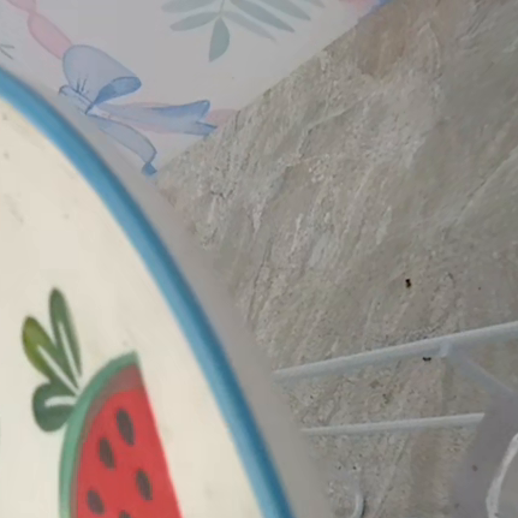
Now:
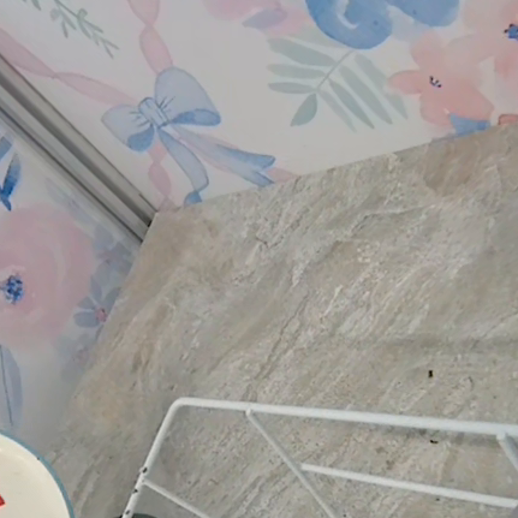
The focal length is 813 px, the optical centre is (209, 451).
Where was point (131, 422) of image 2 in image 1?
hidden
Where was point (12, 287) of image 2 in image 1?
out of view
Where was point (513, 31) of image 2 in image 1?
out of view
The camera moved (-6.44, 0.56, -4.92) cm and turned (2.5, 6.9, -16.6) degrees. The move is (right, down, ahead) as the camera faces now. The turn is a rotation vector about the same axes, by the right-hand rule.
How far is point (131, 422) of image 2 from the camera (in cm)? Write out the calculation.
Match in image 1: hidden, so can't triangulate
Estimated depth ≈ 70.4 cm
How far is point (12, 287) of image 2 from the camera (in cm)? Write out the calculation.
Match in image 1: out of view, so can't triangulate
Estimated depth ≈ 80.6 cm
